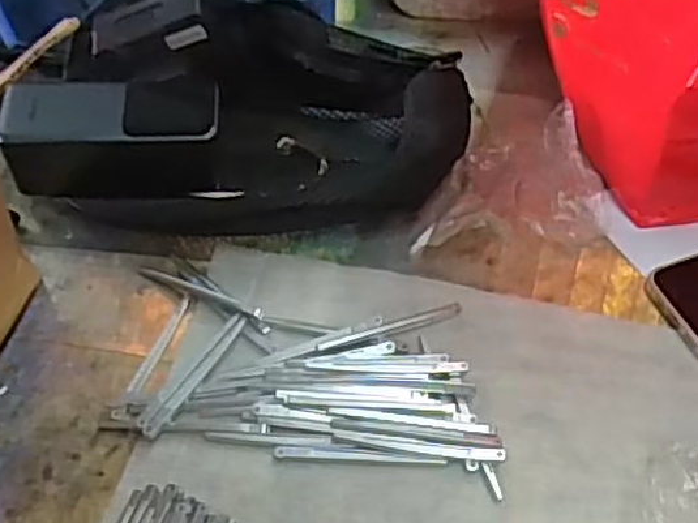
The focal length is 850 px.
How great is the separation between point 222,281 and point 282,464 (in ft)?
0.416

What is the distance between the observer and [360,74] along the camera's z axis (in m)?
0.552

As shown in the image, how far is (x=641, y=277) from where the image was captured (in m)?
0.502

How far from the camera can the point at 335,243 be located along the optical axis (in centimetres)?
52.5

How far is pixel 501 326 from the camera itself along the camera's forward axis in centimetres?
48.0

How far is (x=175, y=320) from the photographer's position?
1.612 feet

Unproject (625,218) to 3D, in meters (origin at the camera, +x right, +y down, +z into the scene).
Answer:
(0.176, -0.026, 0.535)

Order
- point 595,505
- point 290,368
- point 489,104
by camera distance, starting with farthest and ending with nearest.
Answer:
1. point 489,104
2. point 290,368
3. point 595,505

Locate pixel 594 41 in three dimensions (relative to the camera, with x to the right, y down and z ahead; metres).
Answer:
(0.150, -0.133, 0.528)

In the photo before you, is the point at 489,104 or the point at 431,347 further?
the point at 489,104

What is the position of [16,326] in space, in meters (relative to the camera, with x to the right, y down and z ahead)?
(-0.189, 0.039, 0.490)

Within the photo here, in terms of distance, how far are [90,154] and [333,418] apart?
0.225 meters

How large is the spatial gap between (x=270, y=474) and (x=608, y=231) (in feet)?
0.857

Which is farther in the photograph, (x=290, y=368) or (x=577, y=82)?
(x=577, y=82)

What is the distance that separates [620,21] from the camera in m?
0.506

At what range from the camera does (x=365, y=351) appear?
18.43 inches

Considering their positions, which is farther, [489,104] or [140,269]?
[489,104]

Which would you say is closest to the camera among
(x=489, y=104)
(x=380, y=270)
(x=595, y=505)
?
(x=595, y=505)

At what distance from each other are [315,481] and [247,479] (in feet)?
0.114

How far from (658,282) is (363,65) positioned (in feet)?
0.744

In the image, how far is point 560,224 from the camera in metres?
0.521

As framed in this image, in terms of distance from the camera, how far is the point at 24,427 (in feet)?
1.477

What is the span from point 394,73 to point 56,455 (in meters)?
0.307
